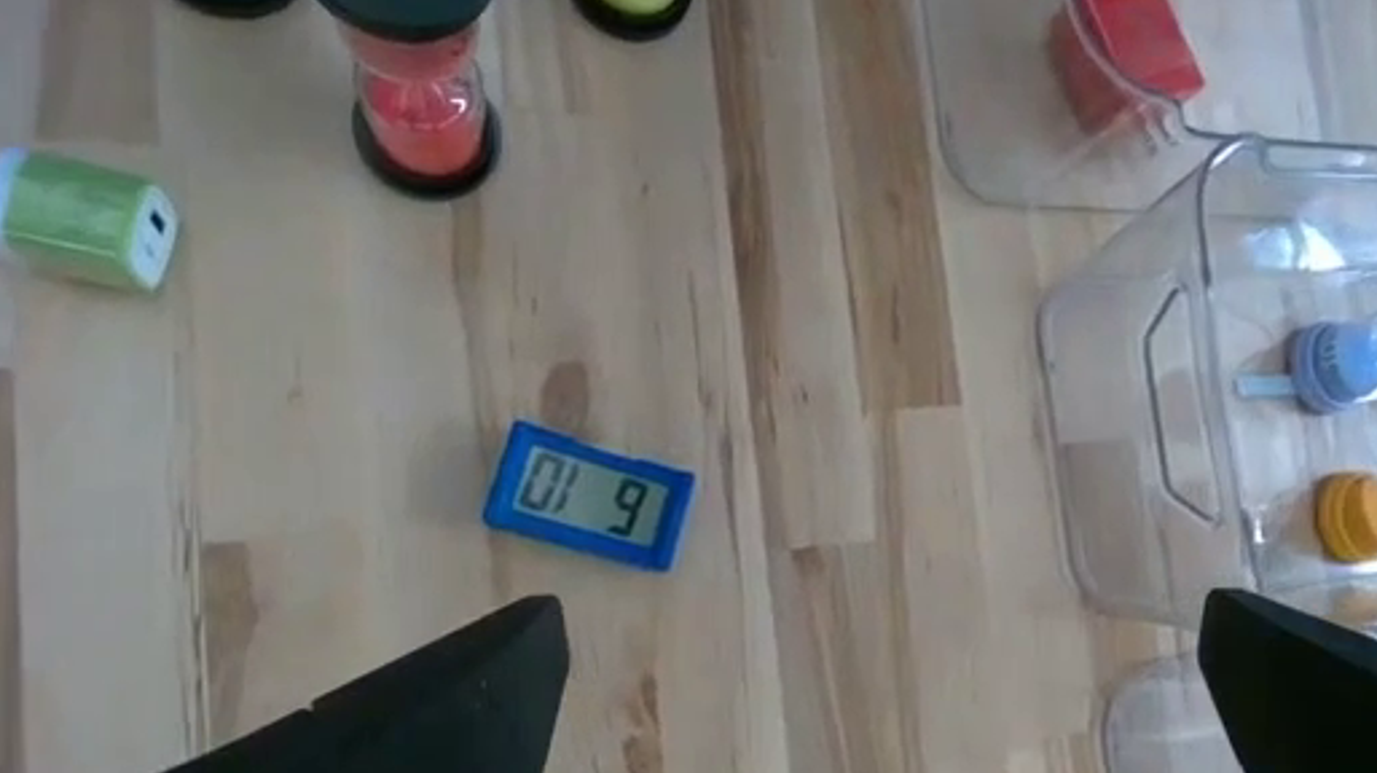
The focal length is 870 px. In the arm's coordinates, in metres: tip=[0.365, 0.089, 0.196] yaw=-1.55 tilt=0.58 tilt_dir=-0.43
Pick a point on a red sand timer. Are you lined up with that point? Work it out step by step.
Red sand timer: at (422, 124)
Where the gripper would land: (689, 617)
Gap right in the image ≈ -0.092 m
Gap up in the image ≈ 0.151 m
Image right, in the arm's axes = (cos(yaw), sin(yaw)) = (cos(-1.55), sin(-1.55)) = (0.021, -1.000)
Image up, in the arm's axes = (-sin(yaw), cos(yaw)) = (1.000, 0.021)
Move = gap right * image right + gap up * image up = -0.092 * (0.021, -1.000) + 0.151 * (1.000, 0.021) = (0.149, 0.095) m
New position = tip + move = (0.365, 0.089) + (0.149, 0.095) = (0.514, 0.184) m
Distance to move = sqrt(0.149^2 + 0.095^2) = 0.177 m
Lined up (within 0.02 m)? 0.177 >= 0.02, so no
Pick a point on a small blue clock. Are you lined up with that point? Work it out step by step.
Small blue clock: at (591, 500)
Where the gripper would land: (689, 617)
Gap right in the image ≈ -0.035 m
Gap up in the image ≈ 0.039 m
Image right, in the arm's axes = (cos(yaw), sin(yaw)) = (cos(-1.55), sin(-1.55)) = (0.021, -1.000)
Image up, in the arm's axes = (-sin(yaw), cos(yaw)) = (1.000, 0.021)
Move = gap right * image right + gap up * image up = -0.035 * (0.021, -1.000) + 0.039 * (1.000, 0.021) = (0.038, 0.036) m
New position = tip + move = (0.365, 0.089) + (0.038, 0.036) = (0.403, 0.125) m
Distance to move = sqrt(0.038^2 + 0.036^2) = 0.052 m
Lined up (within 0.02 m)? 0.052 >= 0.02, so no
